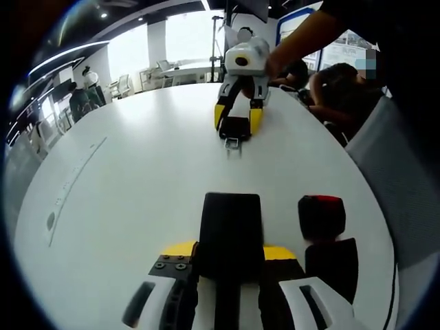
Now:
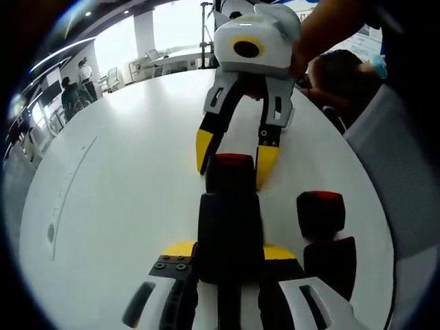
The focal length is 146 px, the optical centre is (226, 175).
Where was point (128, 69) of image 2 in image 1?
[139, 78]
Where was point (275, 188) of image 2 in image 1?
[276, 192]
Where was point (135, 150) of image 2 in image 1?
[143, 153]
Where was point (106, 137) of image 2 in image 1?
[115, 140]
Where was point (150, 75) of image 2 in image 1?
[160, 85]
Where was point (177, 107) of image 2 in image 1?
[185, 116]
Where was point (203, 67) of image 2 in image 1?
[212, 81]
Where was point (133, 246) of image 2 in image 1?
[133, 241]
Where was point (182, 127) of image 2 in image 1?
[189, 134]
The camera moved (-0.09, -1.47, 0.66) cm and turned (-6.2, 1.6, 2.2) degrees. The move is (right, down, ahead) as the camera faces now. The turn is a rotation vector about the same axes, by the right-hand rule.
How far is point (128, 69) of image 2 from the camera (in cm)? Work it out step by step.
Match in image 1: (139, 78)
Lens distortion: too large to triangulate
Depth ~ 240.7 cm
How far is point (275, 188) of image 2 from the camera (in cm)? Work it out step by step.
Match in image 1: (276, 192)
Lens distortion: small
Corrected for the turn = (276, 192) rotated by (6.2, -1.6, -2.2) degrees = (272, 174)
Parallax in y = 174 - 188 = -14 px
Pixels from centre = 174 - 175 = -1 px
Depth = (focal length * move down - pixels from centre * move ahead) / parallax = (146 * (-1.47) - (-1) * 0.66) / (-14) = (-214.62 - (-0.66)) / (-14) = -213.96 / (-14) = 15.3 cm
